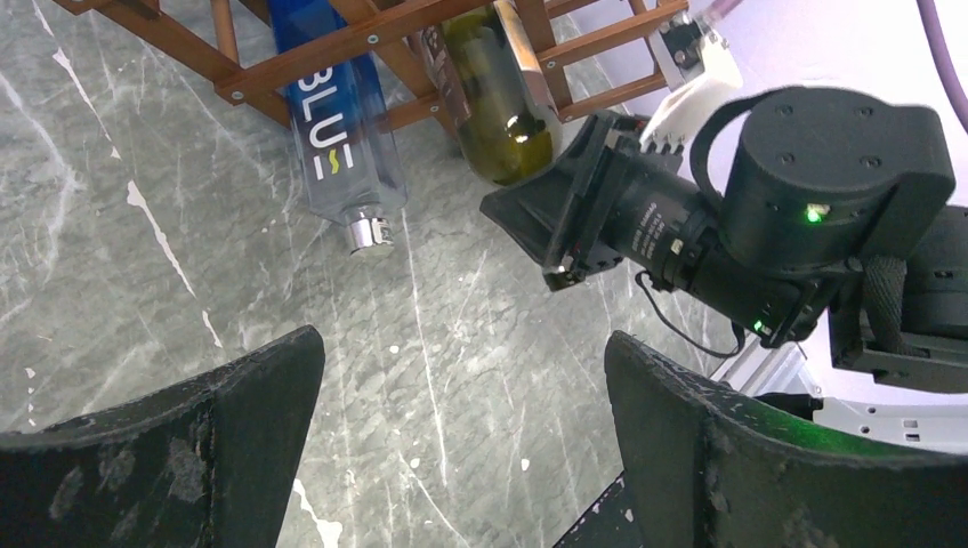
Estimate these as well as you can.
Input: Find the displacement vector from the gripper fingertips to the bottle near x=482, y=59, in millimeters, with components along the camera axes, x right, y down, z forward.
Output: (6, -169, 193)
